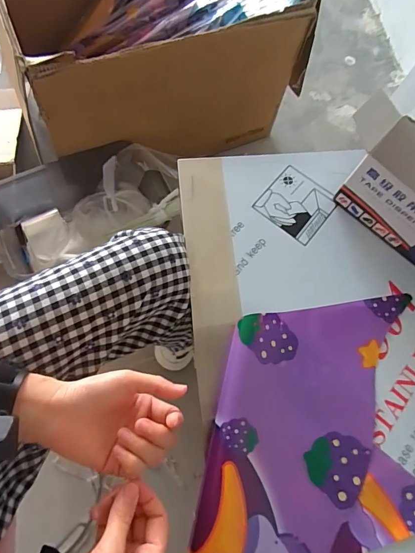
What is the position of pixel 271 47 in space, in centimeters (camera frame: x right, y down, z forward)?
(13.0, -48.8, 80.0)

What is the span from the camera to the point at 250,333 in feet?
1.448

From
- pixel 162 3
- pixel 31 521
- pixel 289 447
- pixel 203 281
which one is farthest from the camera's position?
pixel 162 3

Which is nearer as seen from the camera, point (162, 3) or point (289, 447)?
point (289, 447)

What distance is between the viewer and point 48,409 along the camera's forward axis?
0.309 meters

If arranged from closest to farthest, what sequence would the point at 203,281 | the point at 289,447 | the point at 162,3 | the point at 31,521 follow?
the point at 289,447, the point at 203,281, the point at 31,521, the point at 162,3

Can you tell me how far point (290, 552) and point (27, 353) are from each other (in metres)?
0.333

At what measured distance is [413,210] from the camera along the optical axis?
450 millimetres

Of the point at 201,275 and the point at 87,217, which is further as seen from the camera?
the point at 87,217

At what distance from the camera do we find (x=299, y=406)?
439 mm

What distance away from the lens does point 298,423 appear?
1.418 ft

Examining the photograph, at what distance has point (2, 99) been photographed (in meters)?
1.077

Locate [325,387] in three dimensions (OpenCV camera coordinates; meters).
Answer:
(0.135, 0.130, 0.455)

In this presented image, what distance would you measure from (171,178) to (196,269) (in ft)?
1.524

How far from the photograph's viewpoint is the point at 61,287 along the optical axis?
0.375 metres

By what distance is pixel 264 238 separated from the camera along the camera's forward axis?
0.511m

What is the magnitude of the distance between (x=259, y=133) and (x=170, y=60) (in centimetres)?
41.9

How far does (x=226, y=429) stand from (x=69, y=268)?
0.782 ft

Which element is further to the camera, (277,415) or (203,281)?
(203,281)

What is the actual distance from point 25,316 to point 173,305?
0.164 meters

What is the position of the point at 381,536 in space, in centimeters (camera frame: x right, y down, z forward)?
(17.9, 27.1, 41.1)

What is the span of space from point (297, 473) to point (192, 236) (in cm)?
30.4

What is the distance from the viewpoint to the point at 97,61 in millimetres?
652
